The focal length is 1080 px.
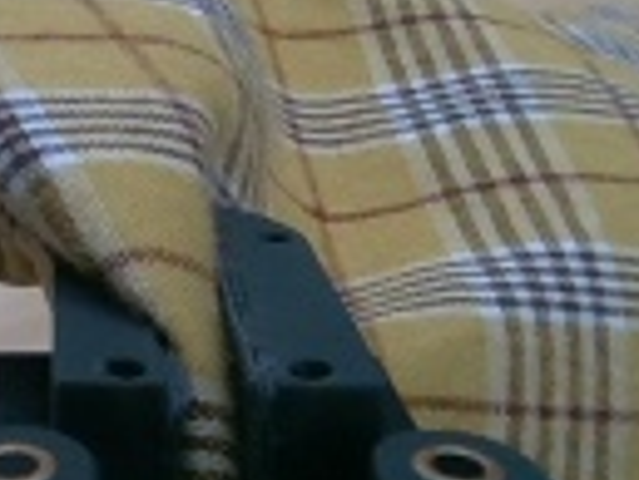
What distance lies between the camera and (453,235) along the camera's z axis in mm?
167

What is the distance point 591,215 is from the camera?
17.0 cm

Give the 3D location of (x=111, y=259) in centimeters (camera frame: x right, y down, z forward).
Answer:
(-1.8, 0.2, 9.0)

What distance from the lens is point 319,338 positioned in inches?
3.38

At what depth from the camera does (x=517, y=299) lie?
0.156m

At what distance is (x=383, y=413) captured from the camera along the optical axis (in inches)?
3.18

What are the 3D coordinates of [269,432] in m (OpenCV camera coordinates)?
(-0.004, 0.014, 0.079)

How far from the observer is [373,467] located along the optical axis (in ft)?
0.247

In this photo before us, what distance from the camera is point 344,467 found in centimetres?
8.1

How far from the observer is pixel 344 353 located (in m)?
0.084

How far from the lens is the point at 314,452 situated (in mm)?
81
